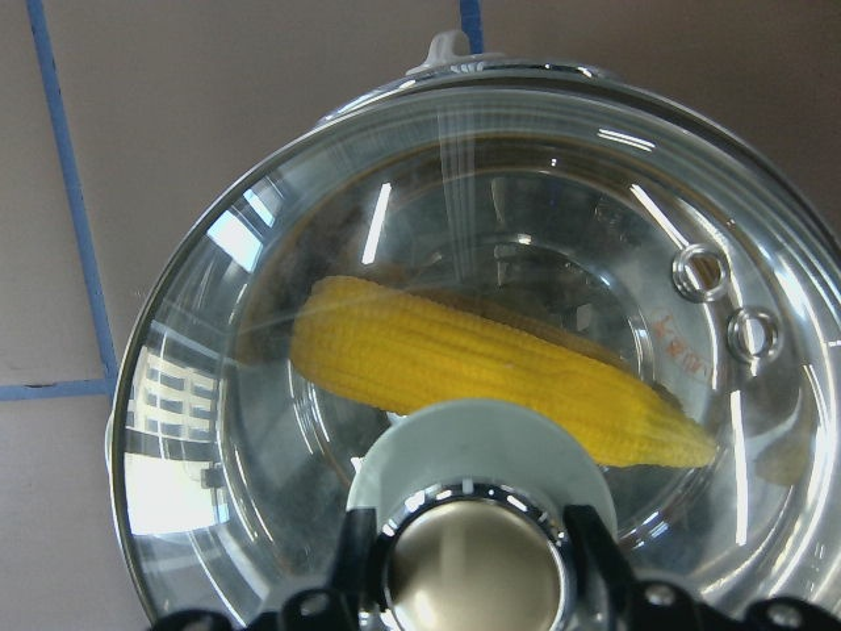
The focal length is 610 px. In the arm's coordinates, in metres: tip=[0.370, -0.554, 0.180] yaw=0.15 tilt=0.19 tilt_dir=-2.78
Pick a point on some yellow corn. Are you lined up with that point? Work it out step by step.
Yellow corn: at (386, 349)
Going straight down, the gripper lands at: (469, 539)
Gap right in the picture ≈ -0.041 m
Gap up in the picture ≈ 0.035 m
Picture right, in the arm's axes = (cos(yaw), sin(yaw)) = (cos(0.15), sin(0.15)) = (0.989, 0.149)
Picture up, in the arm's axes = (-sin(yaw), cos(yaw)) = (-0.149, 0.989)
Move = gap right × picture right + gap up × picture up = -0.041 × (0.989, 0.149) + 0.035 × (-0.149, 0.989) = (-0.046, 0.029) m
New position = tip + move = (0.370, -0.554) + (-0.046, 0.029) = (0.324, -0.525) m
Distance to move = √((-0.046)² + 0.029²) = 0.054 m
Lined up (within 0.02 m)? 0.054 ≥ 0.02, so no
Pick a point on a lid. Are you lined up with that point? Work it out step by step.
Lid: at (468, 189)
Going straight down, the gripper lands at: (469, 539)
Gap right in the picture ≈ -0.010 m
Gap up in the picture ≈ 0.097 m
Picture right, in the arm's axes = (cos(yaw), sin(yaw)) = (cos(0.15), sin(0.15)) = (0.989, 0.149)
Picture up, in the arm's axes = (-sin(yaw), cos(yaw)) = (-0.149, 0.989)
Move = gap right × picture right + gap up × picture up = -0.010 × (0.989, 0.149) + 0.097 × (-0.149, 0.989) = (-0.024, 0.094) m
New position = tip + move = (0.370, -0.554) + (-0.024, 0.094) = (0.346, -0.460) m
Distance to move = √((-0.024)² + 0.094²) = 0.097 m
Lined up (within 0.02 m)? 0.097 ≥ 0.02, so no
